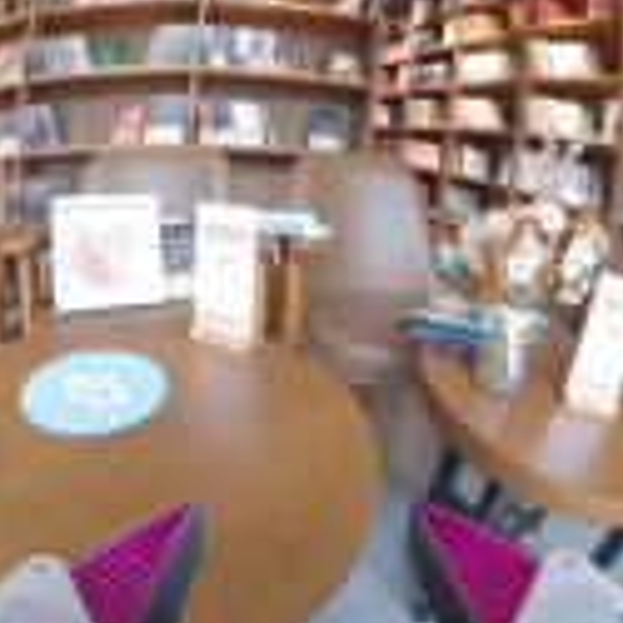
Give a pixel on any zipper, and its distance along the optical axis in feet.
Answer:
I can't see the zipper here.
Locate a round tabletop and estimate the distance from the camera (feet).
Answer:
(226,461), 1.4ft
